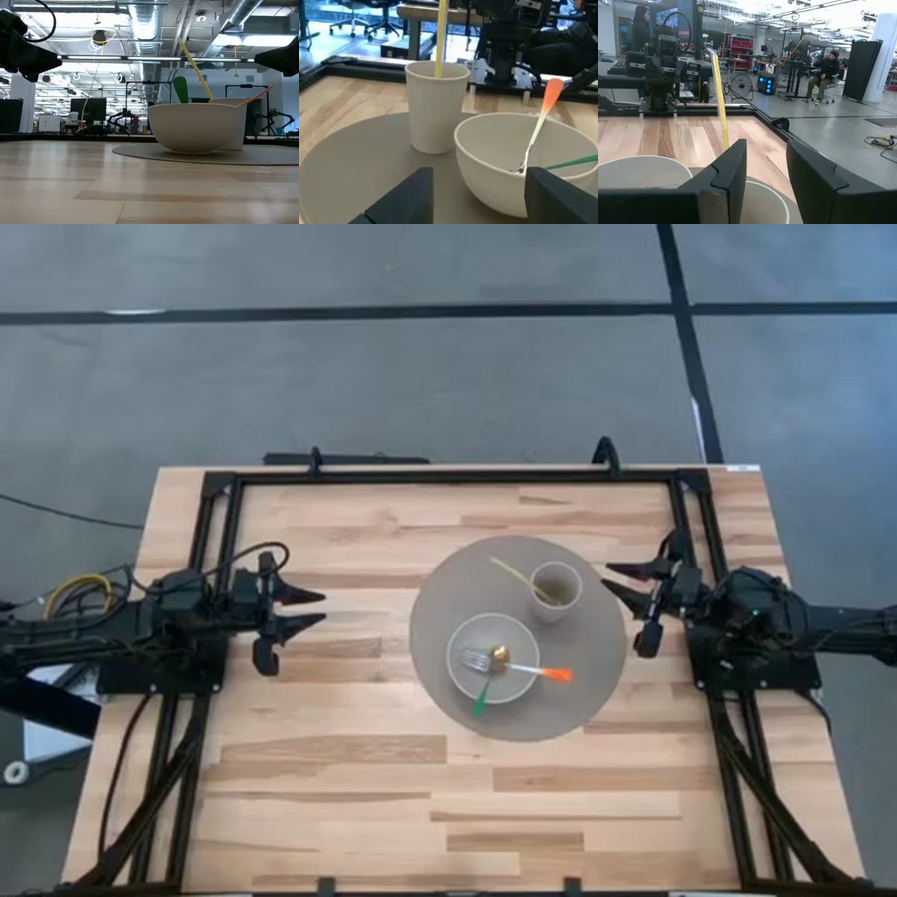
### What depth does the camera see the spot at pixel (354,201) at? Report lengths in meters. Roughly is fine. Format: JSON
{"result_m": 0.39}

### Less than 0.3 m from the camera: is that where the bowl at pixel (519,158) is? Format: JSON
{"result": false}

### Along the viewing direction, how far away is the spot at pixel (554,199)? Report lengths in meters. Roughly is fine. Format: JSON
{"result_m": 0.08}

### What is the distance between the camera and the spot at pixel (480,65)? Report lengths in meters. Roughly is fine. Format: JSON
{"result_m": 0.79}

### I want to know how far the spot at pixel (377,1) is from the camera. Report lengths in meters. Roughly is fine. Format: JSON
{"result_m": 4.26}

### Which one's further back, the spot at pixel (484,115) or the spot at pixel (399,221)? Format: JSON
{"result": "spot at pixel (484,115)"}

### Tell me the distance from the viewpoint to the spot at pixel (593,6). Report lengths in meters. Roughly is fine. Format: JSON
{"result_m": 2.11}

